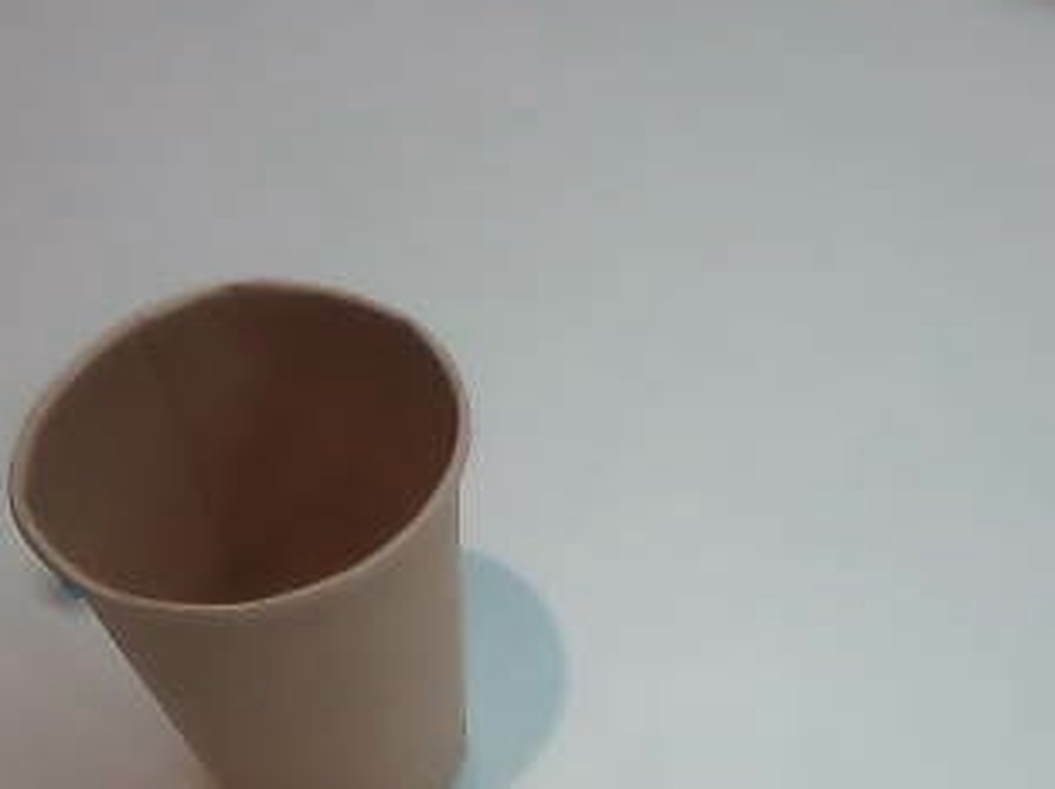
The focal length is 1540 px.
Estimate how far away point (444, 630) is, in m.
0.285
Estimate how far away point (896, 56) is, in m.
0.494
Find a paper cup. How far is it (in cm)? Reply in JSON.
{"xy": [236, 471], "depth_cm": 30.5}
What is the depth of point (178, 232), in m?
0.435
